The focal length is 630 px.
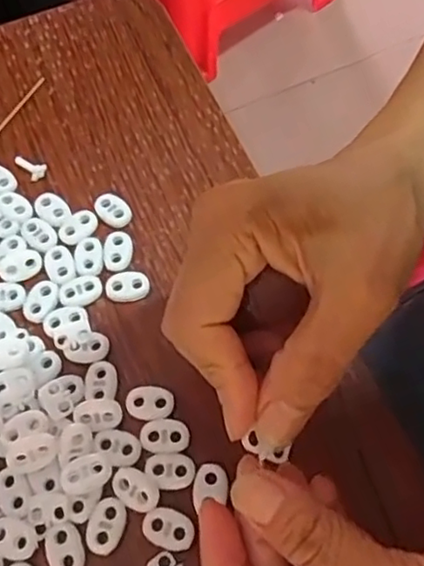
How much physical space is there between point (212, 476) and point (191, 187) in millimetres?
157

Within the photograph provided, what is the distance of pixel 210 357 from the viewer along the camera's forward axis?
0.215 meters

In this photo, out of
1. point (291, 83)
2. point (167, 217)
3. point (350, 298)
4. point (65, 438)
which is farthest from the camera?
point (291, 83)

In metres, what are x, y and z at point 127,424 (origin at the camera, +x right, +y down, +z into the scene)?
(-0.040, 0.065, 0.306)

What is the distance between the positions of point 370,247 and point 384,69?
0.921 meters

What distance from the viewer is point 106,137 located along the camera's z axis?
15.04 inches

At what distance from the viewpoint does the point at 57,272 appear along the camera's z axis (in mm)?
335

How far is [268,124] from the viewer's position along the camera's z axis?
1.025m

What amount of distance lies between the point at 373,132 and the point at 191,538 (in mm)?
193

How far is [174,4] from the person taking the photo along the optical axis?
0.900 m

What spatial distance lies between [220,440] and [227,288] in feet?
0.378

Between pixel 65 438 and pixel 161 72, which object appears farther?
pixel 161 72

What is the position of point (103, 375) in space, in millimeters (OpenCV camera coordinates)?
(-53, 44, 314)

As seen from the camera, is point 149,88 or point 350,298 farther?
point 149,88

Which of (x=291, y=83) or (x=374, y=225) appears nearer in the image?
(x=374, y=225)

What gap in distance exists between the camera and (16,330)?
316 millimetres

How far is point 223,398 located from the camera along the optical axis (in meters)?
0.218

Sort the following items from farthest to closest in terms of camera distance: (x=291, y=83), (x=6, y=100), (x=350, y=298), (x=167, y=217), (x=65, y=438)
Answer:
(x=291, y=83), (x=6, y=100), (x=167, y=217), (x=65, y=438), (x=350, y=298)

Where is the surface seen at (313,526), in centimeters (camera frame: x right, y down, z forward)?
(3.2, 7.6, 20.9)

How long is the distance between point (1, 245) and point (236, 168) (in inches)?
5.44

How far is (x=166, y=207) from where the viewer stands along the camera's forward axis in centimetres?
35.7

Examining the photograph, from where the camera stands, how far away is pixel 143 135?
37.8 centimetres

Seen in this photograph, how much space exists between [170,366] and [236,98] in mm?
792
